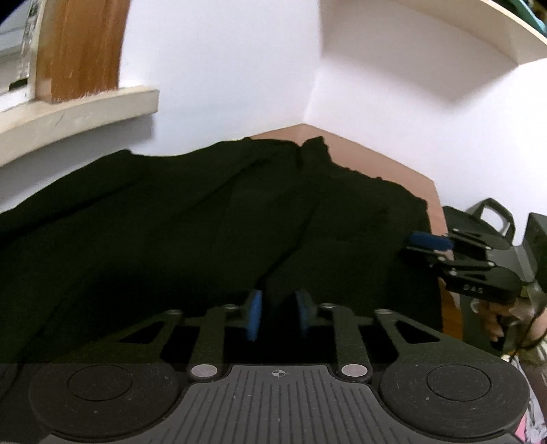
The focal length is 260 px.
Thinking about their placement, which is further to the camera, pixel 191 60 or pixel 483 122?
pixel 483 122

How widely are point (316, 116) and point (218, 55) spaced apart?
0.441 metres

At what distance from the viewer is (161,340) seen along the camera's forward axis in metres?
0.072

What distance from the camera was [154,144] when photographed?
28.0 cm

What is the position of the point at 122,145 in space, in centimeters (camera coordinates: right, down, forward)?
(-17.7, -9.7, 23.7)

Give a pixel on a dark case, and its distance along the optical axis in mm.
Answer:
(485,219), 605 mm

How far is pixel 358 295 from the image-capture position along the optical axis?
195 millimetres

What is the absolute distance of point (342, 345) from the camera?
0.234ft

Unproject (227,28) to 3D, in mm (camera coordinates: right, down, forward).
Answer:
(-74, -287, 272)

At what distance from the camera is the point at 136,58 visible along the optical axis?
18.9cm

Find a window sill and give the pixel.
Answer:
[68, 113]

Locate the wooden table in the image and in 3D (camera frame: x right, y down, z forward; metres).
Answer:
(376, 161), at (0.239, -0.175, 0.589)

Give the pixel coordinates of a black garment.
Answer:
(171,222)

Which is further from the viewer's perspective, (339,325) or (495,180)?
(495,180)

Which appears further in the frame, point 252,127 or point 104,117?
point 252,127

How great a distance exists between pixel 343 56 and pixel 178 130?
51.7 centimetres

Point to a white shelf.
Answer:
[477,22]

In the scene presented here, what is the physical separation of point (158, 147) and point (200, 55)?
13.5cm

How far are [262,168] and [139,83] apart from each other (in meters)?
0.199

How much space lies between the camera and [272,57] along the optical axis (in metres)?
0.401

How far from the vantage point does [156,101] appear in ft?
0.693

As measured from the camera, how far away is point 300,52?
469mm
